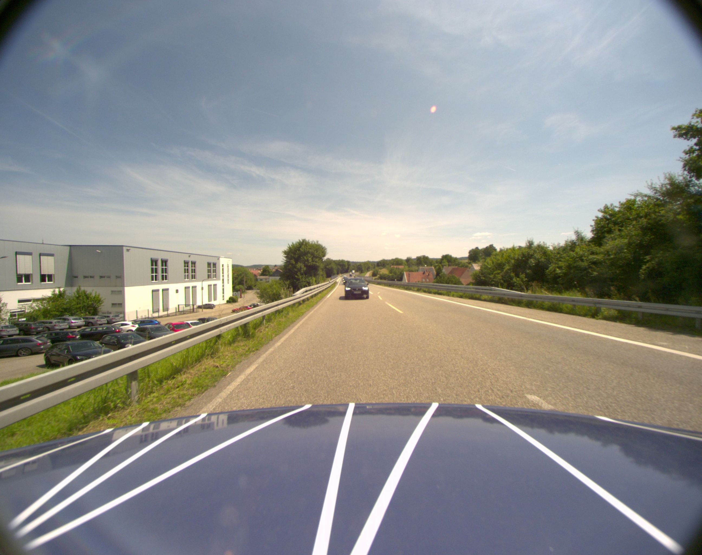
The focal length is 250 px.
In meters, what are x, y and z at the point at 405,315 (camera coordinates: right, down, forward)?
(2.28, 1.50, 10.57)

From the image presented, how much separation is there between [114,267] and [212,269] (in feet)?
101

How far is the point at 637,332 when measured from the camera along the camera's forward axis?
757 cm

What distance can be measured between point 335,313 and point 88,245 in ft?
202

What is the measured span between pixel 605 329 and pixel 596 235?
13305 millimetres

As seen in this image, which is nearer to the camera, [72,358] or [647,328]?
[647,328]

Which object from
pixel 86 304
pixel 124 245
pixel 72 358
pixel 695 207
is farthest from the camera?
pixel 124 245

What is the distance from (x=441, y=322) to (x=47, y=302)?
2146 inches

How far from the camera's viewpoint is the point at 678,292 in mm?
10244

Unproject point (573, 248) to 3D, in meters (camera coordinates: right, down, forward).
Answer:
(17.34, -2.46, 19.35)

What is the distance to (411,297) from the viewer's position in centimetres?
1995

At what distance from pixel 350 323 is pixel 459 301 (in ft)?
35.1

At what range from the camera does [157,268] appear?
55.9 metres

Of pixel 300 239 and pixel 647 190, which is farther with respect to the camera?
pixel 300 239

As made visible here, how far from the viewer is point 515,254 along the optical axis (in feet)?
89.3

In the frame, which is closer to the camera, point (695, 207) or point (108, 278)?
point (695, 207)

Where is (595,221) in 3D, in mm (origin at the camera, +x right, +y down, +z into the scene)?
(17471, -4235, 17708)

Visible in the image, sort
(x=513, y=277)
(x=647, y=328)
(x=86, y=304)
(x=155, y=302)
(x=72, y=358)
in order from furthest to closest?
1. (x=155, y=302)
2. (x=86, y=304)
3. (x=513, y=277)
4. (x=72, y=358)
5. (x=647, y=328)

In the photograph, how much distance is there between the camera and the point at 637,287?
37.9 ft

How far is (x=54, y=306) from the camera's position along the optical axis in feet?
116

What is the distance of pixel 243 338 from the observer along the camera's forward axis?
6.16m

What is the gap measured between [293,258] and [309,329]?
40334 millimetres

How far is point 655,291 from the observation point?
10709 mm
